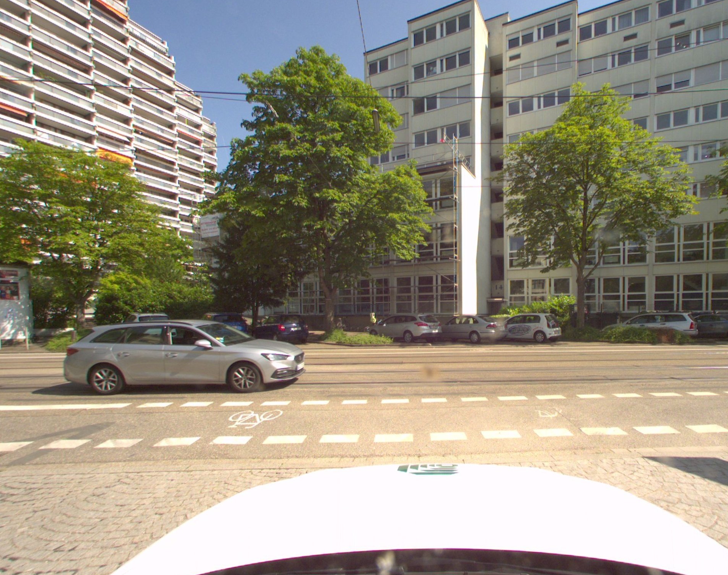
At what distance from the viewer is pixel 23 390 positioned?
8.92 m

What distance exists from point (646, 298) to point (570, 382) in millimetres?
25707

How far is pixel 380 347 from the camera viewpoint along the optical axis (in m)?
16.5

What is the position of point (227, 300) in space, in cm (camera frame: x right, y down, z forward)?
(-819, 89, 2467)

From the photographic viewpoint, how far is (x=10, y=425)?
20.5ft

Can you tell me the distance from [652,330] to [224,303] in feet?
77.6

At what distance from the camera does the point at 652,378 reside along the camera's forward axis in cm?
714

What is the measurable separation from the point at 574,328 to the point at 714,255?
51.6ft

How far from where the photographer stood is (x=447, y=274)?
2638 cm

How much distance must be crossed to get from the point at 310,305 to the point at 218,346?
24.8m

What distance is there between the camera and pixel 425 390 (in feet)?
23.6

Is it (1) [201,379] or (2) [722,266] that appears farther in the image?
(2) [722,266]

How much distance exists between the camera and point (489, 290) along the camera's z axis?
3177cm

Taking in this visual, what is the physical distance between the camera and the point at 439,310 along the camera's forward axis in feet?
87.1

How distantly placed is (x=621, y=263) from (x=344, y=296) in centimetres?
2262

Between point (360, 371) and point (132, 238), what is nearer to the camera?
point (360, 371)

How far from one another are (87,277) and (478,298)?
24.5 meters

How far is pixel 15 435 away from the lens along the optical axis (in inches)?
230

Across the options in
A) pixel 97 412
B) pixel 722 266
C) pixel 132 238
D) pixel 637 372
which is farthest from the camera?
pixel 722 266

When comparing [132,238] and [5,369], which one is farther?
[132,238]

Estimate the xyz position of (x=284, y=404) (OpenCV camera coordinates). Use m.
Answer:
(-1.38, 2.06, 6.76)

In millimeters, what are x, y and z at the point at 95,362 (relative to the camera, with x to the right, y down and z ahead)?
(-5133, 1497, 8088)

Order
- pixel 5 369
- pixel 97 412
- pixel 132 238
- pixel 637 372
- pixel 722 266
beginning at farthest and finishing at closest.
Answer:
pixel 722 266 → pixel 132 238 → pixel 5 369 → pixel 637 372 → pixel 97 412
